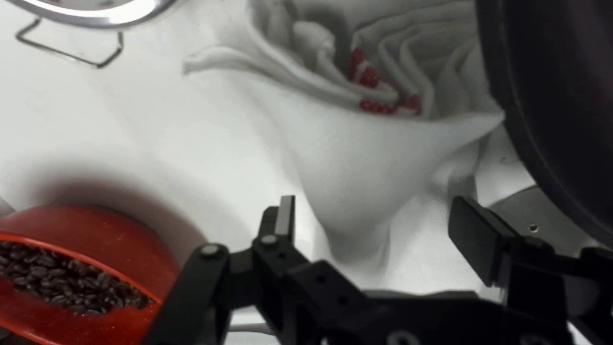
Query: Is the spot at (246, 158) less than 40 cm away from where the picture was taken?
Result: yes
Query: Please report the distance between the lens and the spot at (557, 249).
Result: approximately 15.4 cm
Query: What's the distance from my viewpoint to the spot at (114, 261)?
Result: approximately 19.4 cm
